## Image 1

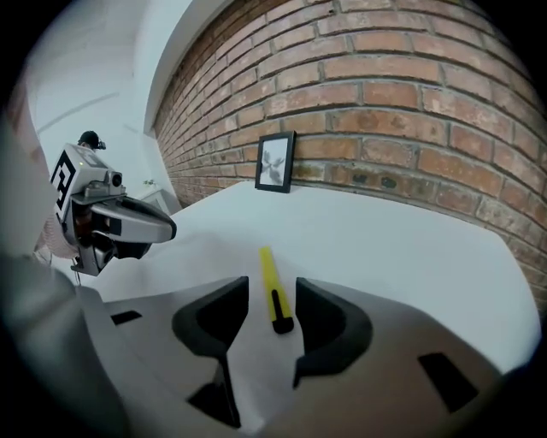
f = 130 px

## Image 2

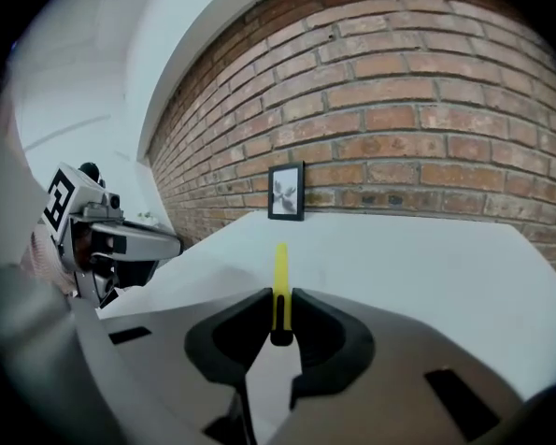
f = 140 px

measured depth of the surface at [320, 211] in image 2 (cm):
38.0
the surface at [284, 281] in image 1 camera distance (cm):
12.7
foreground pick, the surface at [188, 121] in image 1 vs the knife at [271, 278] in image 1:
knife at [271, 278] in image 1
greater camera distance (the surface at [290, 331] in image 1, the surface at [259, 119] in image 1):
surface at [259, 119] in image 1
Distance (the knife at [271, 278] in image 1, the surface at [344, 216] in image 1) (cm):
15.7
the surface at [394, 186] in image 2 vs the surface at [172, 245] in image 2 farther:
surface at [394, 186] in image 2
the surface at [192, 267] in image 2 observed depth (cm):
27.7
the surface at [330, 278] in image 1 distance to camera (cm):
12.1
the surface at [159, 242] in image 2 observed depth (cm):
12.0
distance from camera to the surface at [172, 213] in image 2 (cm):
127.8
